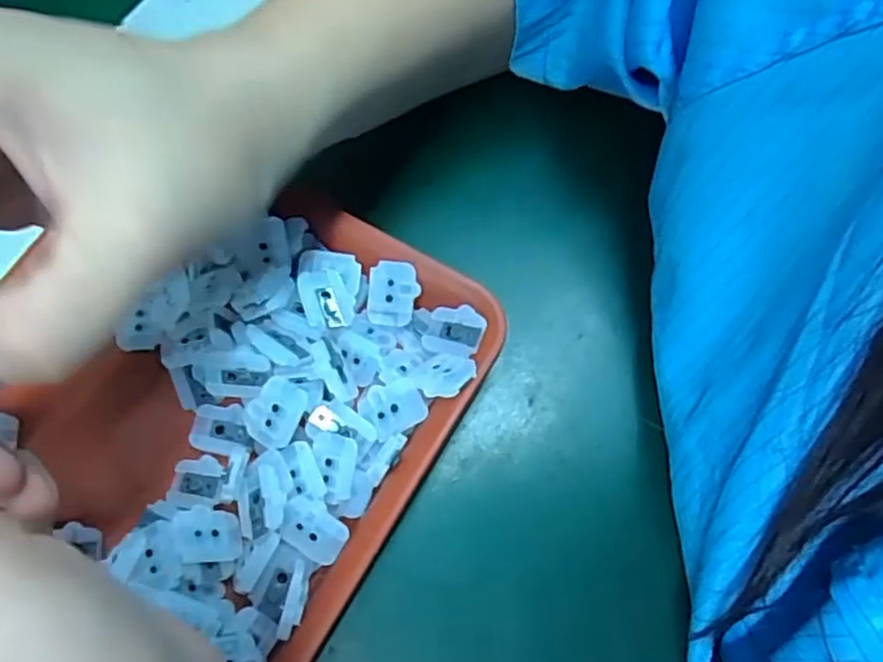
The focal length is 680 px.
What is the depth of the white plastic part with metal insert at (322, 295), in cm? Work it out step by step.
Edges: (299, 299), (355, 299)
True size ≈ 1.9 cm
Size in the image = 355 - 299 = 56 px
Depth = focal length * true size / size in the image = 680 * 1.9 / 56 = 23.1 cm
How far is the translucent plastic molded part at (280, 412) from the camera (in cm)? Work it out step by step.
Edges: (293, 383), (255, 440)
True size ≈ 2.2 cm
Size in the image = sqrt((293 - 255)^2 + (440 - 383)^2) = 69 px
Depth = focal length * true size / size in the image = 680 * 2.2 / 69 = 21.7 cm
